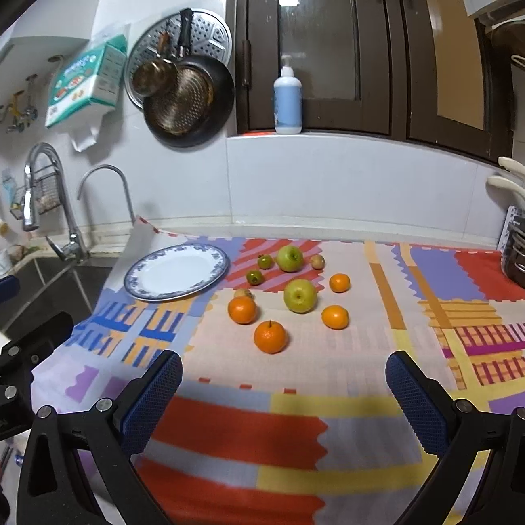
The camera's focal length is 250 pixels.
Q: Relative to the orange at (x=270, y=336), tell me if the plate at (x=173, y=272) is right or left in the image.
A: left
Q: Which side is the orange at (x=270, y=336) on compared to the black pan at (x=184, y=117) in the image, right or left?
A: right
Q: The orange at (x=270, y=336) stays put; to reach it, must the plate at (x=173, y=272) move farther from the camera or closer to it?
A: closer
